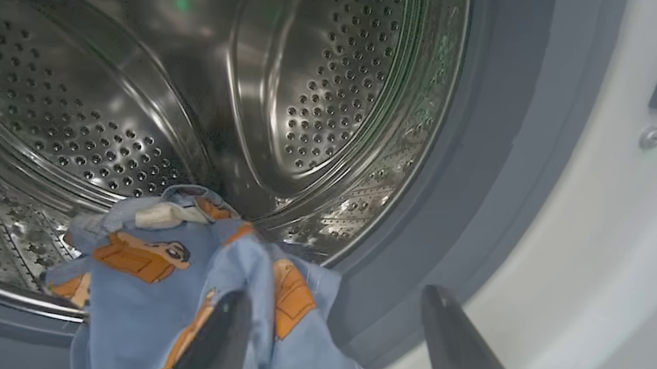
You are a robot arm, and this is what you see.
1. Distance of the steel drum at (49, 95) from the lens? Tell me briefly.
I'd estimate 426 millimeters.
2. how much behind point (653, 193) is point (172, 268)
Tell me briefly.
62 millimeters more distance.
3. Find the distance between the clothes at (147, 288) and point (653, 193). Tell me briefly.
Around 235 millimeters, point to point.
4. how far apart point (614, 317) and the steel drum at (49, 95)
Tell me briefly.
Around 488 millimeters.
5. Which is farther from the spot the photo was taken from, point (392, 39) or point (522, 327)? Tell me briefly.
point (392, 39)
6. What's the 3D distance point (522, 327) to point (392, 39)? Tell me briefly.
Around 356 millimeters, point to point.
7. For the log: distance between point (172, 268) and point (153, 266)? Tell me briefly.
~10 millimeters
8. distance from camera to the clothes at (147, 288)? Tell me briefly.
It's about 215 millimeters away.
